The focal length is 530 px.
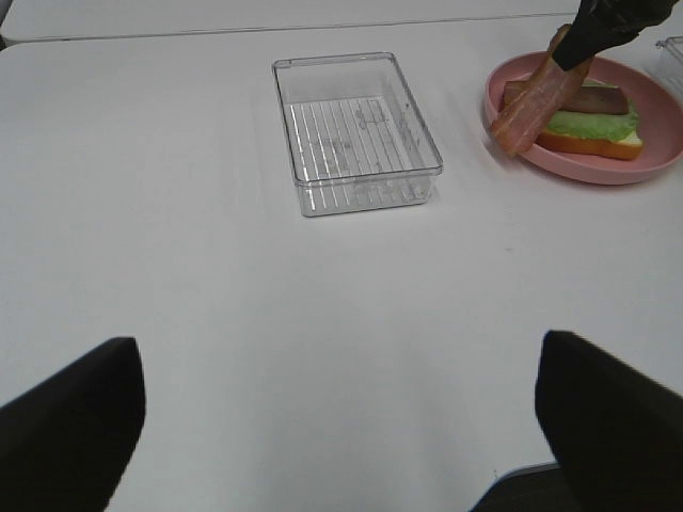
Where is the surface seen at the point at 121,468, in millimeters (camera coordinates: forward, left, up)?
(109, 45, -48)

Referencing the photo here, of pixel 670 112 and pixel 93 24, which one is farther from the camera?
pixel 93 24

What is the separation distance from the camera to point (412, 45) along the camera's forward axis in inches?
26.91

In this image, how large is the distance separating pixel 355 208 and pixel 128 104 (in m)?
0.288

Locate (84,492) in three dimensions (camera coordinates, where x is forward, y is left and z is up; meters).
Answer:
(0.095, 0.045, -0.046)

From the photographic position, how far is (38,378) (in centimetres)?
37.5

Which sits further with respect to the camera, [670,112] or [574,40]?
[670,112]

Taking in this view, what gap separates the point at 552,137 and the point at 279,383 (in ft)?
1.201

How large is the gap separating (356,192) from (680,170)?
34.3 centimetres

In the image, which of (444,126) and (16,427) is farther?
(444,126)

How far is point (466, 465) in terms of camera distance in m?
0.348

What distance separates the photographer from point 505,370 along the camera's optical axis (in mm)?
393

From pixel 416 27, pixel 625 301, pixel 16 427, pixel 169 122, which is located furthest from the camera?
pixel 416 27

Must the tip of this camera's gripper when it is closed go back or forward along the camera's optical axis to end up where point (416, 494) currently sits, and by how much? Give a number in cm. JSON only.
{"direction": "forward", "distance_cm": 21.3}

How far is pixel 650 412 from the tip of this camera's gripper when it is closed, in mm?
62

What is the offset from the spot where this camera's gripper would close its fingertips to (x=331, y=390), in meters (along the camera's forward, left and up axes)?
(0.255, 0.006, -0.081)

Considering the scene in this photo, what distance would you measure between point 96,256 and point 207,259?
92 millimetres

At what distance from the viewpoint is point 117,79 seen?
0.609 meters

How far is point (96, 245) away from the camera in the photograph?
453 mm

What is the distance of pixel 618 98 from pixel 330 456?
47.4cm

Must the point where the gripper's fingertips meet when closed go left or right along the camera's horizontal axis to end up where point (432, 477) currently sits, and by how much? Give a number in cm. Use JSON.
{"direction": "right", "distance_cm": 6.0}

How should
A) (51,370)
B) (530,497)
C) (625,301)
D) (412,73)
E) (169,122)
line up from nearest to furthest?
(530,497), (51,370), (625,301), (169,122), (412,73)

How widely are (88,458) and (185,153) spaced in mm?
468

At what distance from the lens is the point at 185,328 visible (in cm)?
40.5

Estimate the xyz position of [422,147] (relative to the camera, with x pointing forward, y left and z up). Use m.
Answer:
(0.510, -0.080, 0.082)

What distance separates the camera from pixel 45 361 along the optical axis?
0.383 metres

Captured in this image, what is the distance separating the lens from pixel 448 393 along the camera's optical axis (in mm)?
380
